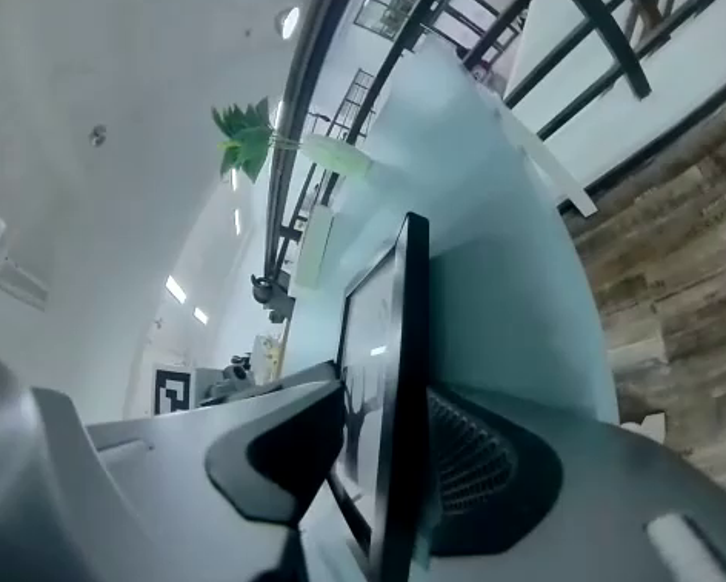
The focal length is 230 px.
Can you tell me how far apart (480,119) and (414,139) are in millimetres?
113

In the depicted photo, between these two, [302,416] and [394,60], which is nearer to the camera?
[302,416]

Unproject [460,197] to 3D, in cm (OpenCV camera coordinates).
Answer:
(6.0, -5.7, 12.7)

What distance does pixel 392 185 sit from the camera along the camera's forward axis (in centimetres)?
24.7

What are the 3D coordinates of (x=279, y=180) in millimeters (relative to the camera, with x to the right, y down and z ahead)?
(-338, -426, 832)

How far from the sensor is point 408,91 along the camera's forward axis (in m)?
0.295

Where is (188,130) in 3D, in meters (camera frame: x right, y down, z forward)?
(-2.348, -2.009, 2.234)

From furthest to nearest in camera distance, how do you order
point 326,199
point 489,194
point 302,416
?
point 326,199, point 489,194, point 302,416

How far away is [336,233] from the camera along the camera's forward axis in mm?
535

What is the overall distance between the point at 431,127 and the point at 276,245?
126.7cm

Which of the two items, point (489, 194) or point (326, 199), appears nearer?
point (489, 194)

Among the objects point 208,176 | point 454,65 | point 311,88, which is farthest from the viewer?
point 208,176

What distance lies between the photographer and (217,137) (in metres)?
2.596

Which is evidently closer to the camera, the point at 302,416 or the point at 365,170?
the point at 302,416

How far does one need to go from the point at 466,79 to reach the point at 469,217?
15.6 cm

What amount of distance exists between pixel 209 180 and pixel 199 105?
1193 millimetres

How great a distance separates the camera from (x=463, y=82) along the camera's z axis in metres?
0.149

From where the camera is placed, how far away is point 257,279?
62.69 inches

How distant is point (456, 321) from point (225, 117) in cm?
44.5

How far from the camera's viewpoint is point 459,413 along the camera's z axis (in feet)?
0.248

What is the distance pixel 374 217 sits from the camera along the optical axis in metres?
0.285

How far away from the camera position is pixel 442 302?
11.9 cm

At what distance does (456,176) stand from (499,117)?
1.89 inches
